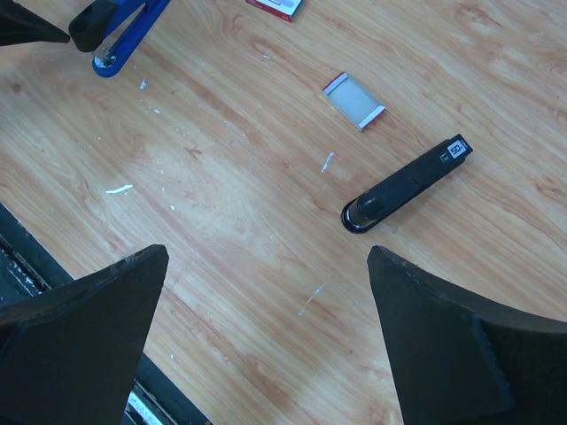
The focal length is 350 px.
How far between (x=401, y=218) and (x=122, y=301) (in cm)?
32.7

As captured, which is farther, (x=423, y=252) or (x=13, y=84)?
(x=13, y=84)

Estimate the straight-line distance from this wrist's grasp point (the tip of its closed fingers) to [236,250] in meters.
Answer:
0.244

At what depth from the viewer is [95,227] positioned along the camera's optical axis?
405mm

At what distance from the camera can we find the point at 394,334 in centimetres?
11.9

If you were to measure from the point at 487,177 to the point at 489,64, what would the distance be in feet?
0.457

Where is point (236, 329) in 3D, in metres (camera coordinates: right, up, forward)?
(-0.048, -0.129, 0.372)

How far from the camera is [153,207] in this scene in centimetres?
40.4

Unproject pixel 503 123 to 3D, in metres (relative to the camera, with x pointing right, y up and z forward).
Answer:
(0.254, 0.099, 0.389)

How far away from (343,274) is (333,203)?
79 mm

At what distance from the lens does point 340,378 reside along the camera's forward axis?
355mm

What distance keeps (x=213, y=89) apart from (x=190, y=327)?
0.282 m

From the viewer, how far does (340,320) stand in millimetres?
365

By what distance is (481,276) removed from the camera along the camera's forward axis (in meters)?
0.362

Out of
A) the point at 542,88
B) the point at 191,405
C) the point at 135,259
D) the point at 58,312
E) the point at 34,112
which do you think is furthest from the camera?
the point at 34,112

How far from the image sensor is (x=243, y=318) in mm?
373

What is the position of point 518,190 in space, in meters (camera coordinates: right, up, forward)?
(0.261, 0.021, 0.375)

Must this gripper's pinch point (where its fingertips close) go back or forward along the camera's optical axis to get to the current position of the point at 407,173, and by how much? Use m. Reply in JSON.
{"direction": "forward", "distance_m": 0.191}

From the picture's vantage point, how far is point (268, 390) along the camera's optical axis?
35.8cm

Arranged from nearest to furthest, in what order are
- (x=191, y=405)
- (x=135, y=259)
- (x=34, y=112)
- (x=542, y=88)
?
(x=135, y=259) < (x=191, y=405) < (x=542, y=88) < (x=34, y=112)

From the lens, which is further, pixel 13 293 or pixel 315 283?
pixel 13 293

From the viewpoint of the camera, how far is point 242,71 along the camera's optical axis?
0.427m

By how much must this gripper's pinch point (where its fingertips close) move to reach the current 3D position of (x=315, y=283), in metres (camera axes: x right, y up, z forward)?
(0.044, -0.060, 0.225)

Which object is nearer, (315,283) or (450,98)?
(315,283)

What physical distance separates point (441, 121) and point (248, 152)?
0.227m

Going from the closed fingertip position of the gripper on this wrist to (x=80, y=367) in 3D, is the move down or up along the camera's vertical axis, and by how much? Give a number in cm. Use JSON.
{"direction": "down", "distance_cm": 2.1}

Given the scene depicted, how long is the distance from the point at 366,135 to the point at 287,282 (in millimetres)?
191
